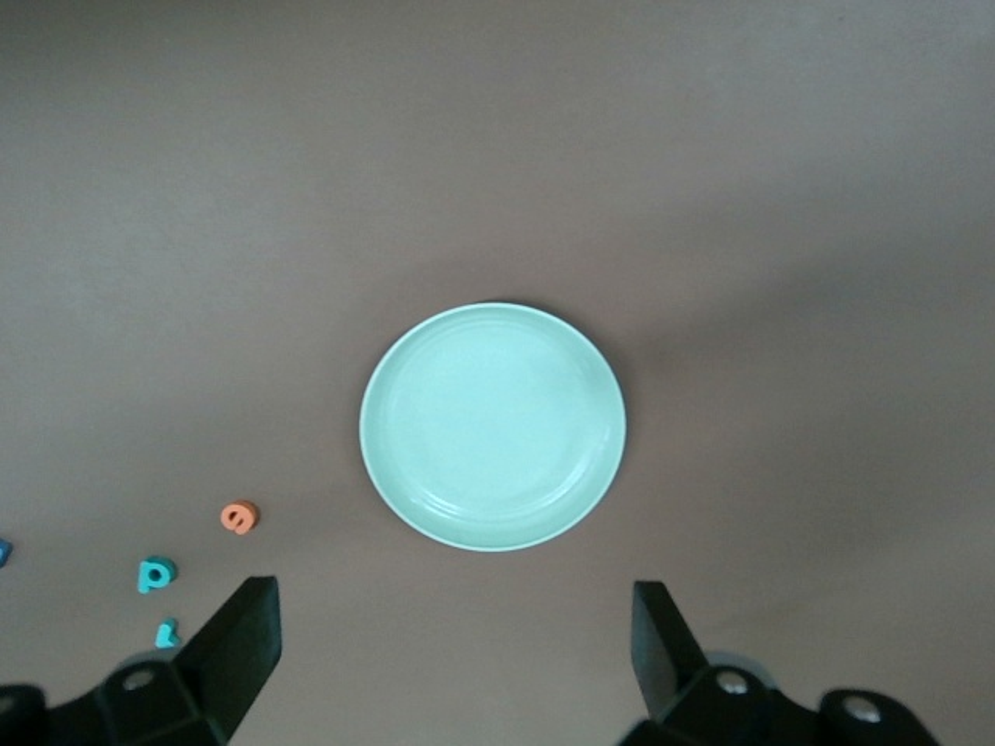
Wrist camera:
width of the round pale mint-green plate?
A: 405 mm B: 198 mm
B
